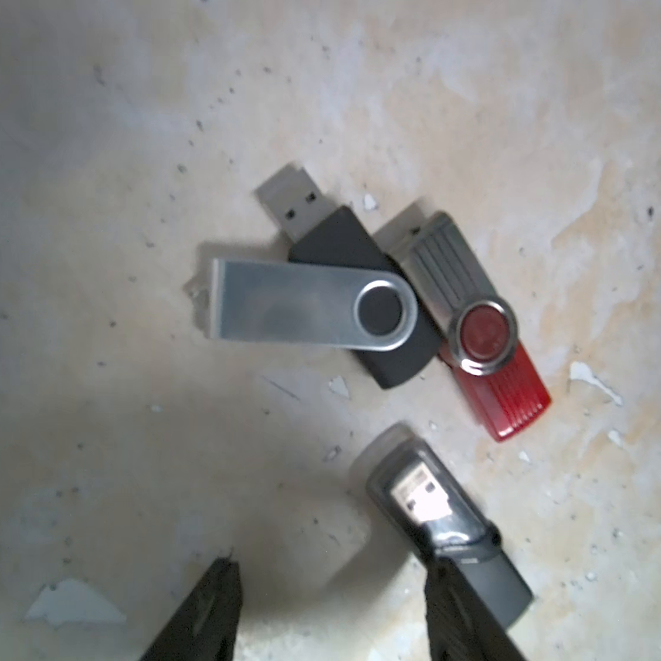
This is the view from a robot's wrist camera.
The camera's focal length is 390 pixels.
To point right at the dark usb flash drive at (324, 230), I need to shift 0.4 centimetres left and 7.1 centimetres up.
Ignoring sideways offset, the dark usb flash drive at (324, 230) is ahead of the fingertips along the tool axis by 2.5 centimetres.
